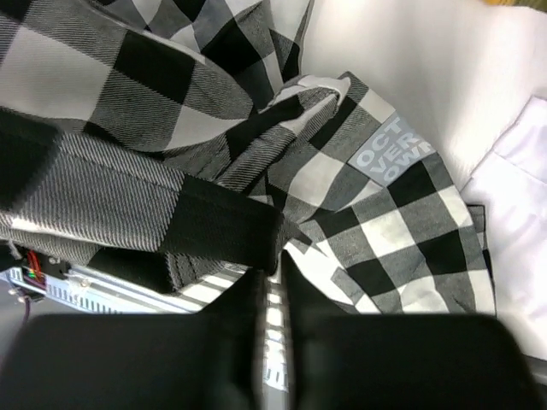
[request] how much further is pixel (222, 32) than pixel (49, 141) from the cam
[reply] 8.5 in
